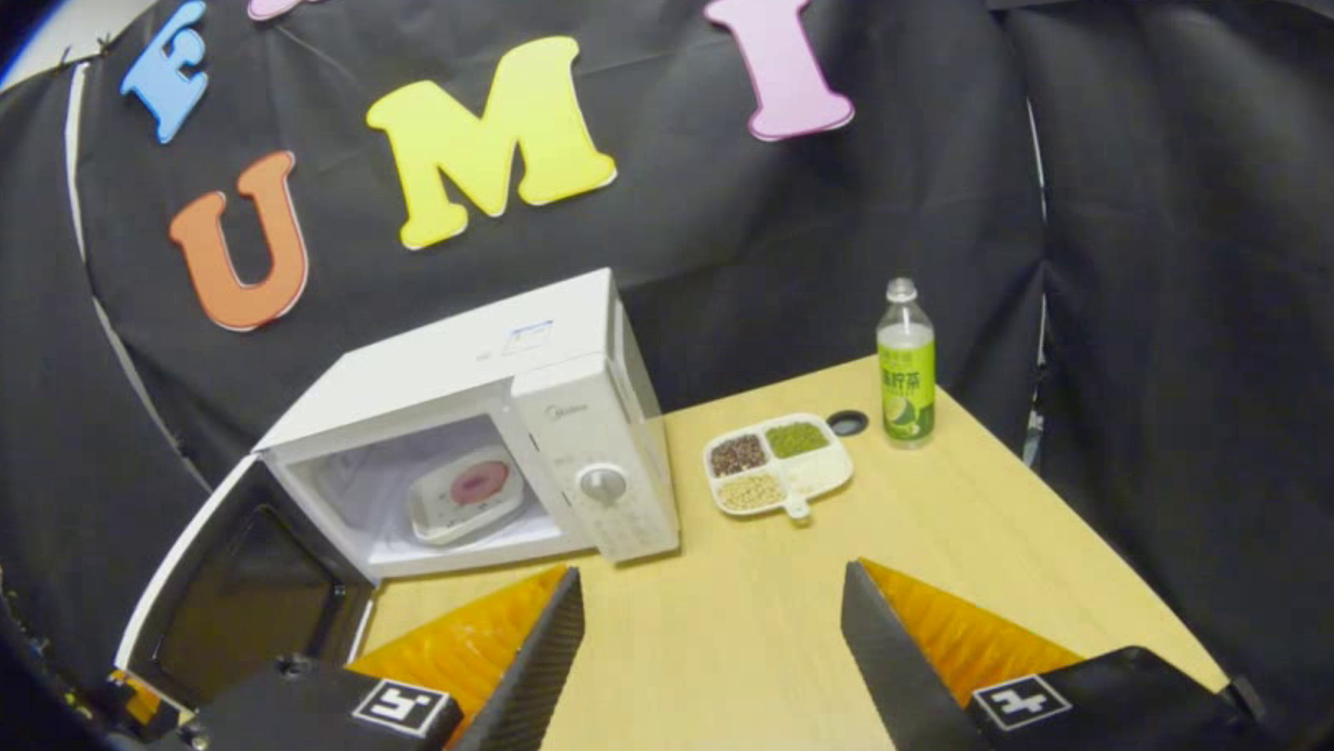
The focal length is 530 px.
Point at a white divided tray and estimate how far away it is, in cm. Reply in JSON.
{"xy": [771, 487], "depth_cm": 55.3}
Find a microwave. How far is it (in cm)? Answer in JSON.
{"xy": [464, 454], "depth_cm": 70.7}
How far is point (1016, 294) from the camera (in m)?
0.864
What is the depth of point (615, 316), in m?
0.563
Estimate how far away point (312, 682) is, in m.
0.060
